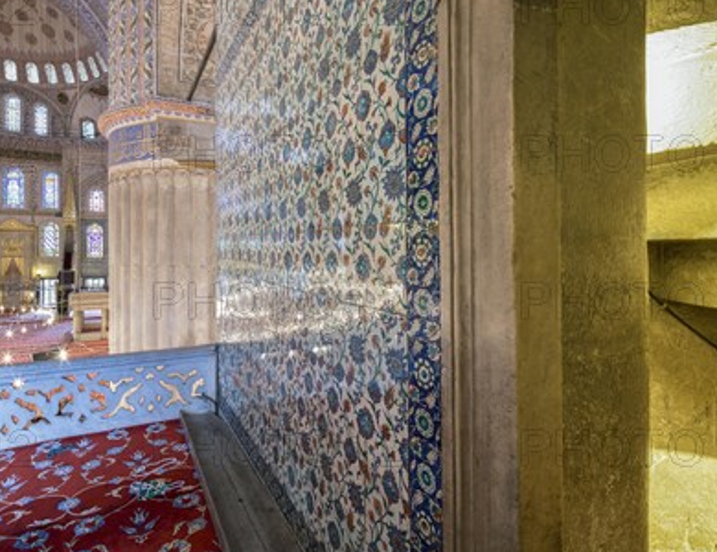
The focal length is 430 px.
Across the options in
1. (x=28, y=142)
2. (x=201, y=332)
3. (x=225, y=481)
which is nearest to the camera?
(x=225, y=481)

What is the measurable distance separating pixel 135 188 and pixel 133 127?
2.41 feet

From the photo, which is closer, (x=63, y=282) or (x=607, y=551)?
(x=607, y=551)

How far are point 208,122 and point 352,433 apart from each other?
4866mm

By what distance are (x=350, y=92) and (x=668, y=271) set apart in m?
2.45

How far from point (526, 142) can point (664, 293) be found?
2522mm

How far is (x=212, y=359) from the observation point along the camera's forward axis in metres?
3.26

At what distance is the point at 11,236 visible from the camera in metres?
18.2

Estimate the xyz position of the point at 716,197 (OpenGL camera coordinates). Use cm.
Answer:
(164, 37, -208)

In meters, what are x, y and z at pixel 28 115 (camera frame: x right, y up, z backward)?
(-15.00, 7.30, -18.24)

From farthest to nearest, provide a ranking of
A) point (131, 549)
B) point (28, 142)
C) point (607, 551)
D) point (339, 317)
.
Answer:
point (28, 142) → point (131, 549) → point (339, 317) → point (607, 551)

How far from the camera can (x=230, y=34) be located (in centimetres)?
265

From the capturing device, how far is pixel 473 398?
2.91 feet

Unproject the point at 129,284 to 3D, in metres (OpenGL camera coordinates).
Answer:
(-2.92, -0.10, -5.27)

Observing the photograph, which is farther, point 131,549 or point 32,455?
point 32,455

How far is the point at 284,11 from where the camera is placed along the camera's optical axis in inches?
70.3

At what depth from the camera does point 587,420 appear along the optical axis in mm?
1020

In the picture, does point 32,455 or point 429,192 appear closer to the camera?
point 429,192

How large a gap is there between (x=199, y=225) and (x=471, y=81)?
4.87 m

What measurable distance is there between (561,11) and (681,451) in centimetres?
307

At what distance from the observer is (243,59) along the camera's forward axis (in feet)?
7.82

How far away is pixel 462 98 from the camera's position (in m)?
0.87

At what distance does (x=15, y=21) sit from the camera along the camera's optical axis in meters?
16.7
